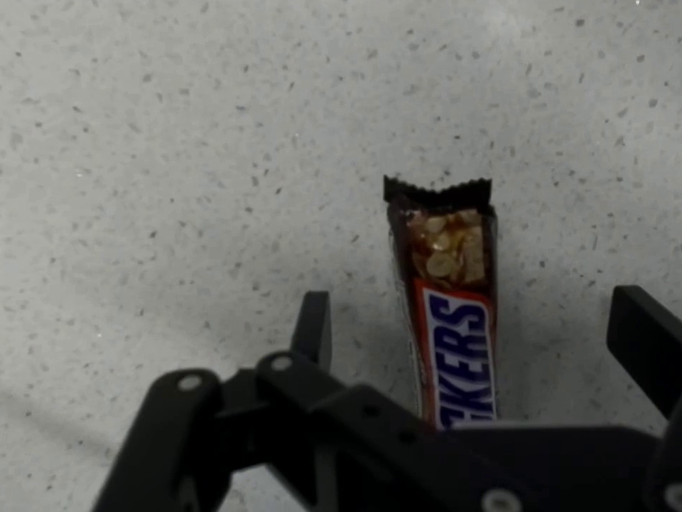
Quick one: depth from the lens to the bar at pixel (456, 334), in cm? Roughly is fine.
Its depth is about 16 centimetres.
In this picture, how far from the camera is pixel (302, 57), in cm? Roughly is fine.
About 16 centimetres.
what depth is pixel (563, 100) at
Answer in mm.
It's about 160 millimetres away.
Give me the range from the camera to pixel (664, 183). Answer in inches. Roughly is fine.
That's 6 inches.
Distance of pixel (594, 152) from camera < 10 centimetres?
No
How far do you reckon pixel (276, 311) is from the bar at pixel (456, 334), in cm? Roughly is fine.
It comes to 6 centimetres.
